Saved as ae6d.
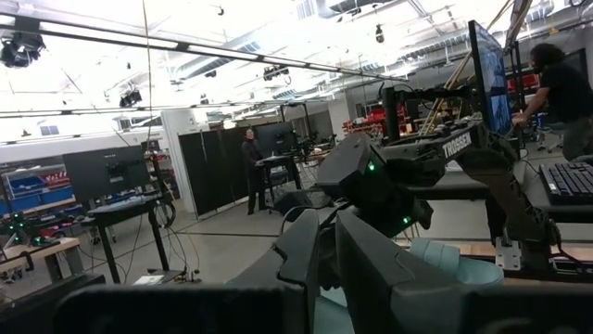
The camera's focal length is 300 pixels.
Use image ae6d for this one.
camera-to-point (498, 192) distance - 58 cm
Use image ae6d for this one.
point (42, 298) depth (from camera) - 206 cm
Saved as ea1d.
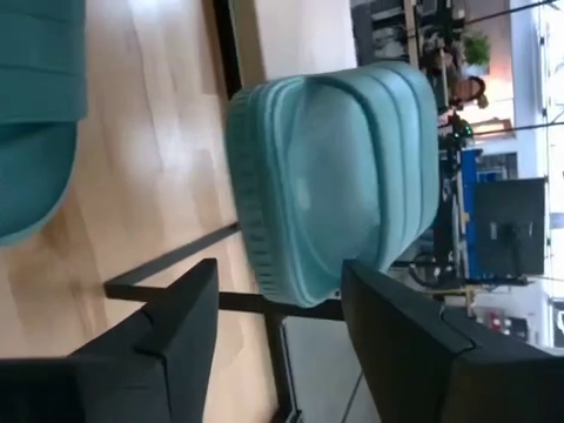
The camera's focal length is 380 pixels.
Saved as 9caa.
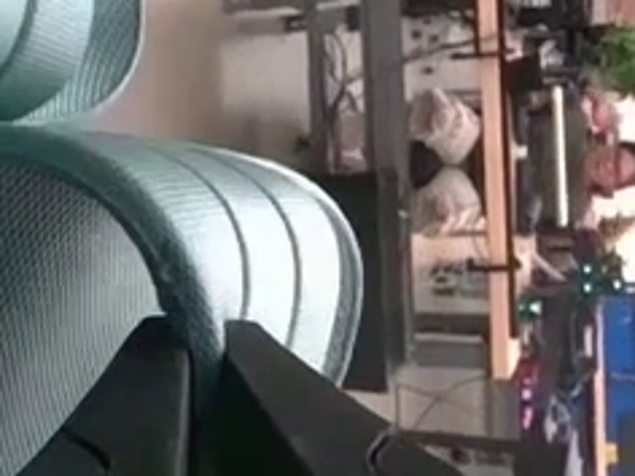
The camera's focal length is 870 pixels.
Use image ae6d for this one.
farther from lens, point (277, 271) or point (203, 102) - point (203, 102)
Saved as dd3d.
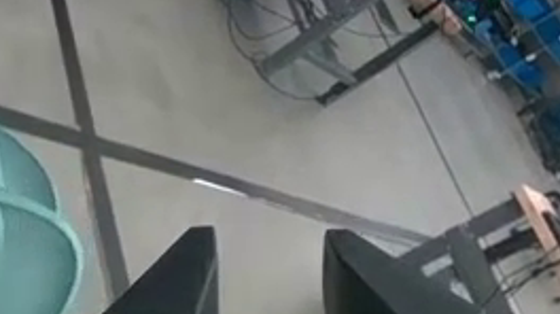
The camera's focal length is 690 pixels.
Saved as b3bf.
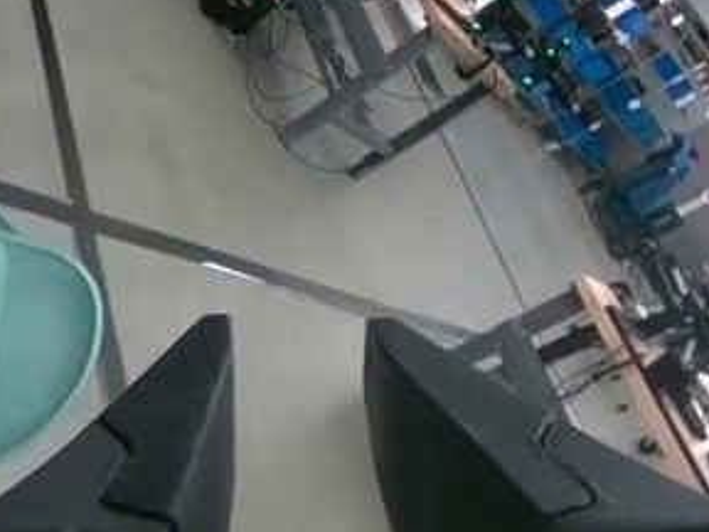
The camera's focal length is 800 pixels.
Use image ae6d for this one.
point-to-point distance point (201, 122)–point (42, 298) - 380 cm
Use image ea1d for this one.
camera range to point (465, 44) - 267 cm
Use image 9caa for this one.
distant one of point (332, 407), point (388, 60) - point (388, 60)
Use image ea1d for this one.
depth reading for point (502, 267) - 281 cm
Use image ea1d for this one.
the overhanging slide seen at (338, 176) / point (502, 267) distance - 310 cm
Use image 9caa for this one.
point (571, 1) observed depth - 278 cm
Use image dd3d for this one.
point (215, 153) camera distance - 268 cm
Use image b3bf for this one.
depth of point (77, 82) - 236 cm
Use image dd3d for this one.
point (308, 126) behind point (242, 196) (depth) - 85 cm
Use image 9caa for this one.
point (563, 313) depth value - 307 cm
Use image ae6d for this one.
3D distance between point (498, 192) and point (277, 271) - 65 cm
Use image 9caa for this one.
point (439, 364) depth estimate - 290 cm
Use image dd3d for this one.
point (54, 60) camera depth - 219 cm
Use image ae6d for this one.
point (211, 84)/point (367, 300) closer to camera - point (367, 300)
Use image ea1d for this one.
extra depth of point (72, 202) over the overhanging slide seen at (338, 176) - 9 cm
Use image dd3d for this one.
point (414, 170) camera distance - 437 cm
